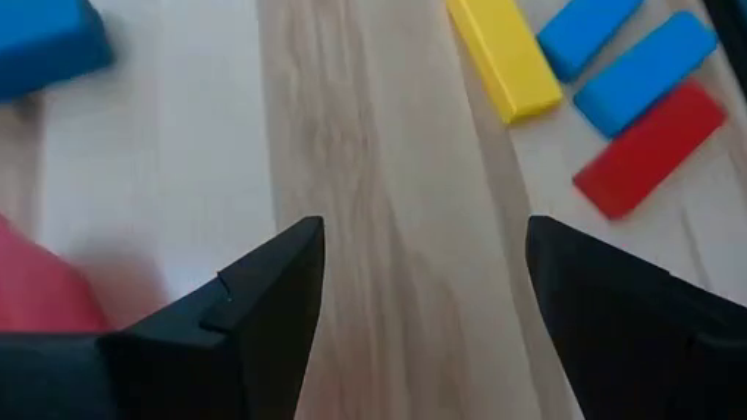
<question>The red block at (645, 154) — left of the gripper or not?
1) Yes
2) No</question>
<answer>2</answer>
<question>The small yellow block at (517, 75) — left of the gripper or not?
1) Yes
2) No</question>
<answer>2</answer>
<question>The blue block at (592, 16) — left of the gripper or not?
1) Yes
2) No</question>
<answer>2</answer>
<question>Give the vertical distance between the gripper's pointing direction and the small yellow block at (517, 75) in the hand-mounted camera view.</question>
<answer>2.0 cm up</answer>
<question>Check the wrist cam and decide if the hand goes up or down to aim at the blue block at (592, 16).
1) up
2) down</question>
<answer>1</answer>
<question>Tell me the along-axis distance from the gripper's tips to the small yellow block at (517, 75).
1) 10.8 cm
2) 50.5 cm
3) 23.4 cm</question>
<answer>1</answer>
